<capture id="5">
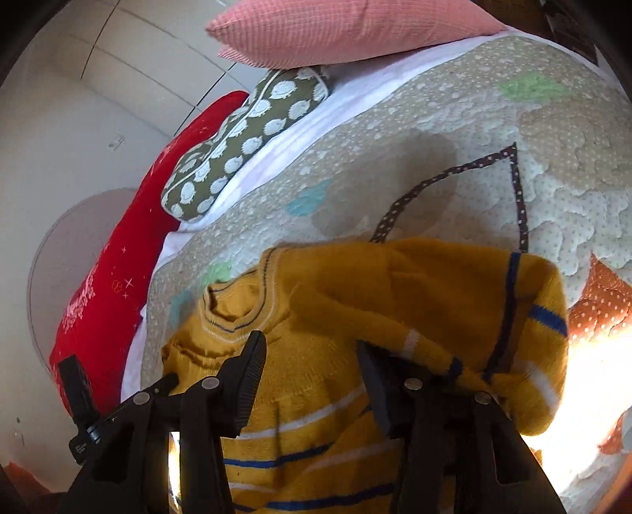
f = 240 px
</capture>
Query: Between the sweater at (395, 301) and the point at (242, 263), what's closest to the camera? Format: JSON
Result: {"value": "sweater at (395, 301)"}
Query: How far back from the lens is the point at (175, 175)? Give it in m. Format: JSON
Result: {"value_m": 0.406}
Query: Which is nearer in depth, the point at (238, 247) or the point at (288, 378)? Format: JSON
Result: {"value": "point at (288, 378)"}
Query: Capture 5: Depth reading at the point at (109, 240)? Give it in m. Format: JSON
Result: {"value_m": 0.503}
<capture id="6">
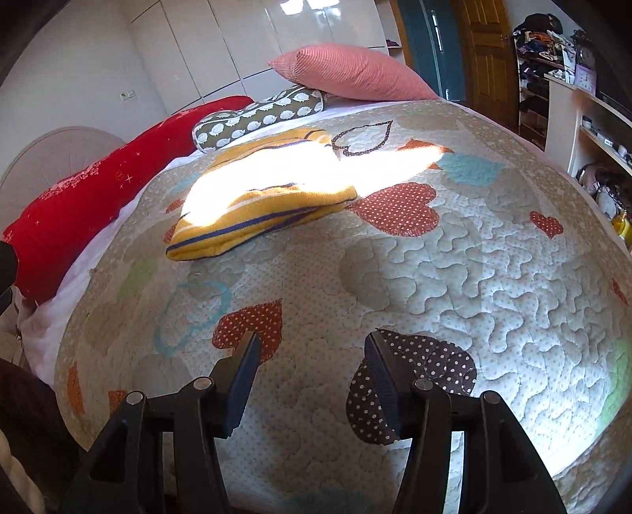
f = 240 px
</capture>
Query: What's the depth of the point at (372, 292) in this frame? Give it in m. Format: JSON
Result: {"value_m": 0.171}
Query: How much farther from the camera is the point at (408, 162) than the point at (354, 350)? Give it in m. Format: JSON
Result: {"value_m": 0.135}
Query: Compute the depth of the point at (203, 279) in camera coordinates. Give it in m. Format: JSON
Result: {"value_m": 0.235}
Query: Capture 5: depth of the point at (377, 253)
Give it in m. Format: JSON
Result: {"value_m": 0.131}
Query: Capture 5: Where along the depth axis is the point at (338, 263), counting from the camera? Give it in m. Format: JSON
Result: {"value_m": 0.136}
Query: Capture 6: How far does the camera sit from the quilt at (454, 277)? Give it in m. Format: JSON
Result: {"value_m": 0.158}
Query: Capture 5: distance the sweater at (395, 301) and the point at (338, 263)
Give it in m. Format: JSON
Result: {"value_m": 0.039}
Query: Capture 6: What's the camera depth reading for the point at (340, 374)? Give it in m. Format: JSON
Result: {"value_m": 0.134}
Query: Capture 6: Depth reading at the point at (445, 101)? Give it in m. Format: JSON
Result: {"value_m": 0.462}
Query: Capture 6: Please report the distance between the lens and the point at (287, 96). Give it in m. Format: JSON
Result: {"value_m": 0.566}
